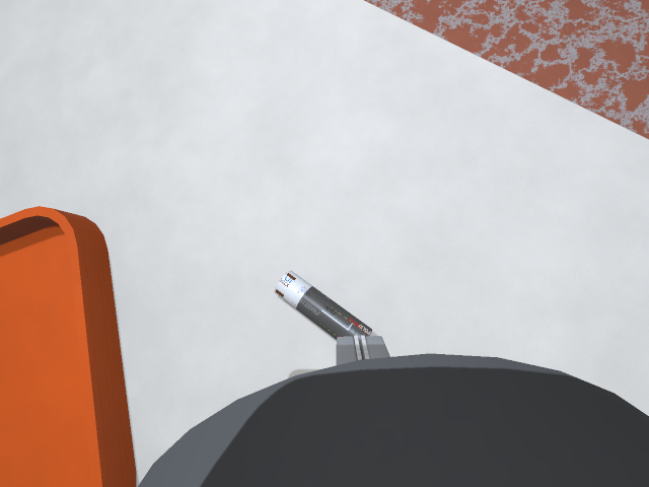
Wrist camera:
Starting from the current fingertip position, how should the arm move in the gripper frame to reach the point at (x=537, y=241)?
right 12 cm, then up 1 cm, then forward 9 cm
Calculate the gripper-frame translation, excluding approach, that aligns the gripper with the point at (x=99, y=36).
left 22 cm, then up 16 cm
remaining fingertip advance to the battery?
8 cm
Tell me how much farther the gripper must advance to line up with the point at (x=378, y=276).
10 cm
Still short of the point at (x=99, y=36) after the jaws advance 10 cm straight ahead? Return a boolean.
true
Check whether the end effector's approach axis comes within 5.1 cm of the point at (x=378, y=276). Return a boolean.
true
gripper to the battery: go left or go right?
left
